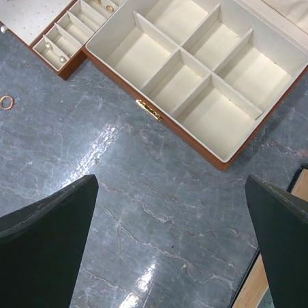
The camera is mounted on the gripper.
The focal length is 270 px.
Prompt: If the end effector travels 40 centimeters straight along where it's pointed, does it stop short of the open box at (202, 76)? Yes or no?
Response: no

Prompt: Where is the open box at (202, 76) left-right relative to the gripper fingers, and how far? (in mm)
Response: right: 43 millimeters

